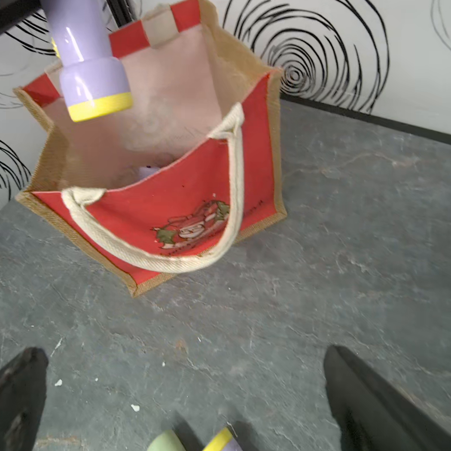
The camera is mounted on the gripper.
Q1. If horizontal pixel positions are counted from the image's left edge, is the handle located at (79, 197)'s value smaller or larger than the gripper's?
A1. smaller

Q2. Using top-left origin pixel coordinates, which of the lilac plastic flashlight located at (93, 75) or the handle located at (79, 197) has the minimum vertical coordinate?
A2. the lilac plastic flashlight

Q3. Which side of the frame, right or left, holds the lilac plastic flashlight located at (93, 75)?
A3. left

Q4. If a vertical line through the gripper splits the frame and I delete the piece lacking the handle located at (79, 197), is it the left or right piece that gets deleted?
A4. right

